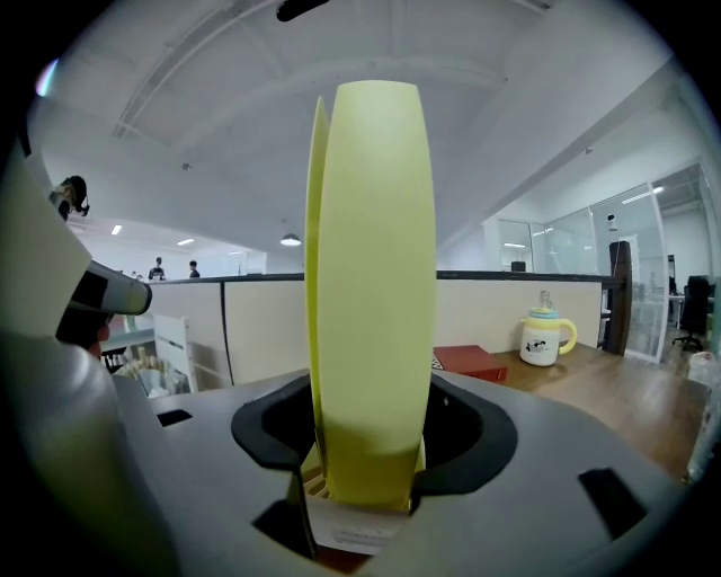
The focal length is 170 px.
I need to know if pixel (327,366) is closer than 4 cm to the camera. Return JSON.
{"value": false}
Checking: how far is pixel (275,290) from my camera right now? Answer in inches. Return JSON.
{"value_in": 22.6}
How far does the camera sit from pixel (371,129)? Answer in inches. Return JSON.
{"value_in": 2.5}
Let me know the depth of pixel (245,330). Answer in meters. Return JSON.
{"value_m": 0.593}
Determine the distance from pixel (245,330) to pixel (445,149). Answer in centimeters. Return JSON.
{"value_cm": 390.6}
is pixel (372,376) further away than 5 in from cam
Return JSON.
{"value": false}
